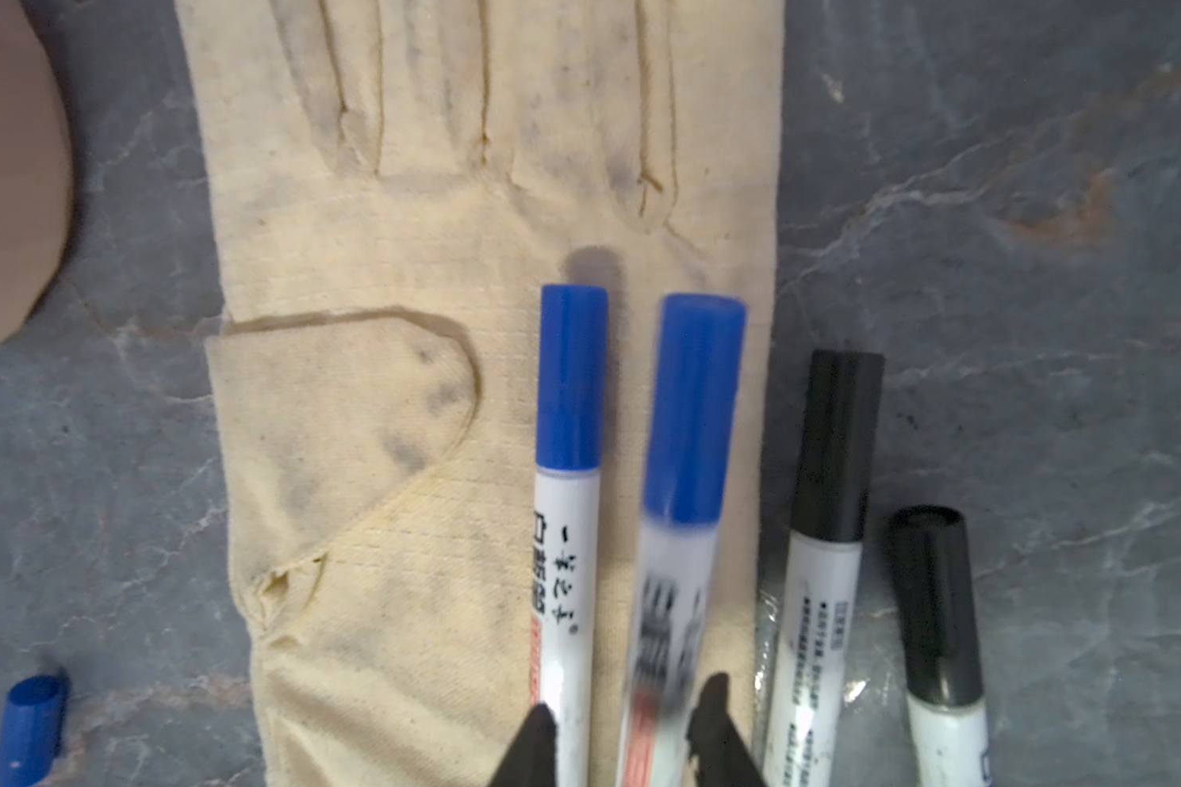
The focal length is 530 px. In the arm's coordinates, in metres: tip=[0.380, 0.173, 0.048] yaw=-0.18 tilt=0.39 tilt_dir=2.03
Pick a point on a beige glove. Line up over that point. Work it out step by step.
Beige glove: at (471, 137)
Going straight down, the gripper lands at: (631, 701)
Offset right in the picture ≈ -0.036 m
Offset up in the picture ≈ 0.102 m
Picture right, in the arm's axes = (cos(yaw), sin(yaw)) = (cos(-0.18), sin(-0.18)) = (0.984, -0.179)
Picture up, in the arm's axes = (-sin(yaw), cos(yaw)) = (0.179, 0.984)
Move = offset right × picture right + offset up × picture up = -0.036 × (0.984, -0.179) + 0.102 × (0.179, 0.984) = (-0.017, 0.107) m
Target = tip + move = (0.380, 0.173) + (-0.017, 0.107) = (0.363, 0.280) m
Distance to move = √((-0.017)² + 0.107²) = 0.108 m
Lined up already (within 0.02 m)? 0.108 ≥ 0.02, so no
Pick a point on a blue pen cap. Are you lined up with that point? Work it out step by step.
Blue pen cap: at (688, 434)
Going straight down, the gripper lands at: (631, 701)
Offset right in the picture ≈ 0.010 m
Offset up in the picture ≈ 0.050 m
Picture right, in the arm's axes = (cos(yaw), sin(yaw)) = (cos(-0.18), sin(-0.18)) = (0.984, -0.179)
Picture up, in the arm's axes = (-sin(yaw), cos(yaw)) = (0.179, 0.984)
Move = offset right × picture right + offset up × picture up = 0.010 × (0.984, -0.179) + 0.050 × (0.179, 0.984) = (0.019, 0.047) m
Target = tip + move = (0.380, 0.173) + (0.019, 0.047) = (0.399, 0.220) m
Distance to move = √(0.019² + 0.047²) = 0.051 m
Lined up (within 0.02 m)? 0.051 ≥ 0.02, so no
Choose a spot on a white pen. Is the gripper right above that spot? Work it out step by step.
White pen: at (572, 341)
Going straight down, the gripper lands at: (631, 701)
Offset right in the picture ≈ -0.014 m
Offset up in the picture ≈ 0.065 m
Picture right, in the arm's axes = (cos(yaw), sin(yaw)) = (cos(-0.18), sin(-0.18)) = (0.984, -0.179)
Picture up, in the arm's axes = (-sin(yaw), cos(yaw)) = (0.179, 0.984)
Move = offset right × picture right + offset up × picture up = -0.014 × (0.984, -0.179) + 0.065 × (0.179, 0.984) = (-0.002, 0.066) m
Target = tip + move = (0.380, 0.173) + (-0.002, 0.066) = (0.378, 0.239) m
Distance to move = √((-0.002)² + 0.066²) = 0.066 m
Lined up (within 0.02 m)? 0.066 ≥ 0.02, so no
